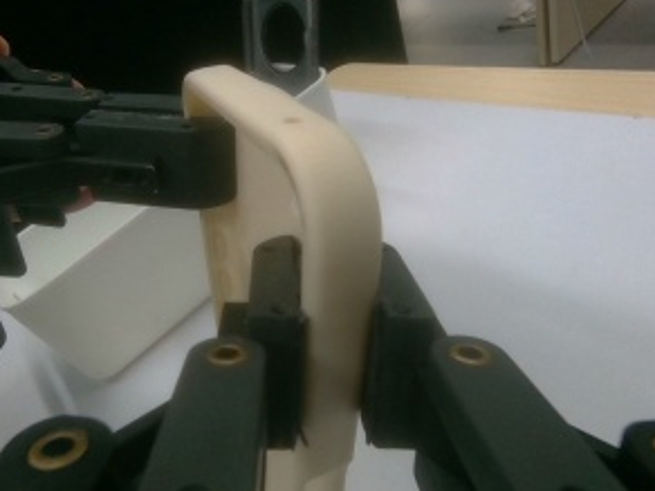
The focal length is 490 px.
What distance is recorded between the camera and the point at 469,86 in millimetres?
510

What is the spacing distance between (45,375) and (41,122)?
0.28m

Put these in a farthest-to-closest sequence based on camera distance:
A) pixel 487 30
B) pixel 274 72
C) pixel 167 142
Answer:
pixel 487 30, pixel 274 72, pixel 167 142

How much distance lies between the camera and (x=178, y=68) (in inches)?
40.86

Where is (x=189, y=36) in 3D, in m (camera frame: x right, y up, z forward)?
(-0.302, 0.456, 1.033)

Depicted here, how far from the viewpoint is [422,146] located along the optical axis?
42.0 cm

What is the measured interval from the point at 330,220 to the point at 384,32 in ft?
5.00

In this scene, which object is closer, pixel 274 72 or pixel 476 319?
pixel 476 319

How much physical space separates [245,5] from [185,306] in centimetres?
24.4

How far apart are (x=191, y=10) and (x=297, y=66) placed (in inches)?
30.90

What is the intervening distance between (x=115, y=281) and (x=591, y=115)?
0.36 metres

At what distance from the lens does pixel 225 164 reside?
132 mm

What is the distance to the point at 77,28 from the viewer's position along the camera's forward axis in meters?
0.88

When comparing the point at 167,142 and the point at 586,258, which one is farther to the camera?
the point at 586,258

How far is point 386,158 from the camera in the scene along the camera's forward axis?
1.398 ft

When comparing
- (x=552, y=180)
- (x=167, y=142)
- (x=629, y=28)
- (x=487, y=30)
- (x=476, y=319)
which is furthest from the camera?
(x=487, y=30)

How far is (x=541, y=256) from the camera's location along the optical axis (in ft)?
0.98

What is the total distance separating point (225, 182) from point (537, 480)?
10.8cm

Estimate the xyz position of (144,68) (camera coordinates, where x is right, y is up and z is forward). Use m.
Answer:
(-0.384, 0.373, 0.985)

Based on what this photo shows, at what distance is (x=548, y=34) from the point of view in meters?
1.70

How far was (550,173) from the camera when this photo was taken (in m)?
0.35

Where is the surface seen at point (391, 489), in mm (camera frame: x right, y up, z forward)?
(29, -112, 228)

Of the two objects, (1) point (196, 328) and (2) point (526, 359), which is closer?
(2) point (526, 359)
